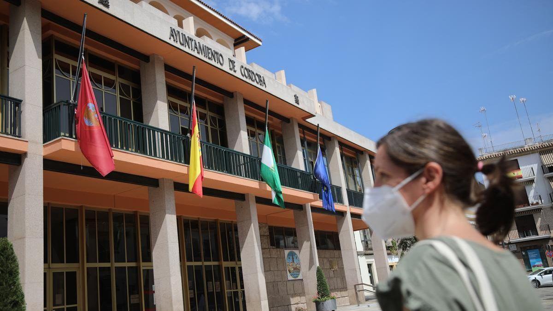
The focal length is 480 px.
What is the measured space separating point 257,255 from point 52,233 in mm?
6908

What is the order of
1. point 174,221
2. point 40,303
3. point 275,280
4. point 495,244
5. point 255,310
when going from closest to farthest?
point 495,244 < point 40,303 < point 174,221 < point 255,310 < point 275,280

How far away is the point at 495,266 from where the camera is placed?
1193 millimetres

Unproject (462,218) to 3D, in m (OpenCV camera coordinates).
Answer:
(0.54, 0.18, 1.40)

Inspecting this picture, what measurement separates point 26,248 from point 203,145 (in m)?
7.20

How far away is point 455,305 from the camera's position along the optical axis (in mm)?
1116

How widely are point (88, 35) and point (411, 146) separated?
45.8 ft

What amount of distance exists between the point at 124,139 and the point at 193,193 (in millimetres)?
3828

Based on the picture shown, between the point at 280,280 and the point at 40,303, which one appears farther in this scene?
the point at 280,280

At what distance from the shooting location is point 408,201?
4.99ft

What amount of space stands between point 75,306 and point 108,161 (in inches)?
207

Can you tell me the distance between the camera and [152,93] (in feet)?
49.7

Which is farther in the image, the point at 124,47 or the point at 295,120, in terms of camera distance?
the point at 295,120

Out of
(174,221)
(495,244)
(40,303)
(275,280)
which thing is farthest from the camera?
(275,280)

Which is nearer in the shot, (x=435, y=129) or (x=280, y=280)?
(x=435, y=129)

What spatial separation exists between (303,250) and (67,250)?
10.3m

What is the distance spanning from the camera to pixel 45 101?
1321cm

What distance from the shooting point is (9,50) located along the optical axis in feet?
39.5

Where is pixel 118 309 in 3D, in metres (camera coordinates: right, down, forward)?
(-5.05, 4.93, 15.35)

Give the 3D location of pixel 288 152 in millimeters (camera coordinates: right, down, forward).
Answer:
(579, -153, 22812)

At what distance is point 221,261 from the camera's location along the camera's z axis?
67.1 ft

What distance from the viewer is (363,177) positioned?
97.5ft

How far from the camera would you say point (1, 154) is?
35.7ft
